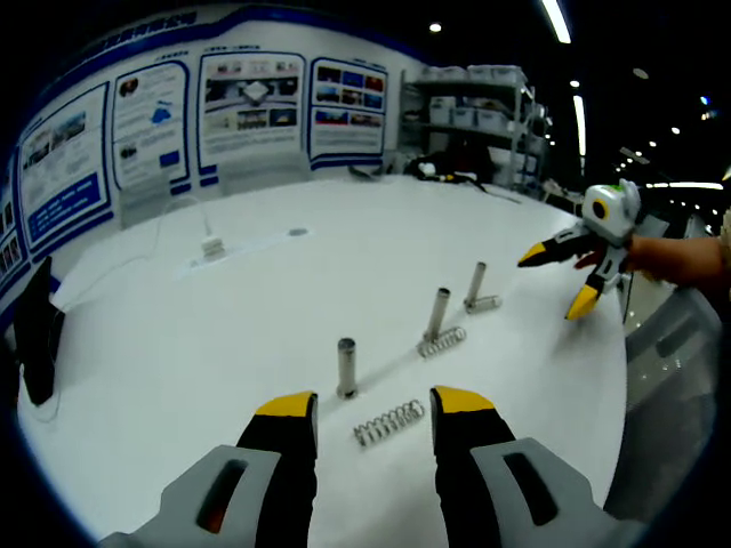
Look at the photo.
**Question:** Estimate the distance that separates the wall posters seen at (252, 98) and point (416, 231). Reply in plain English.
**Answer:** The distance is about 194.4 centimeters.

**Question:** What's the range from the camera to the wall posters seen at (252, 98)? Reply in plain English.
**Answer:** I'd estimate 139.6 centimeters.

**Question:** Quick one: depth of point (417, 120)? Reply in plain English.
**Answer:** Estimated at 261.2 centimeters.

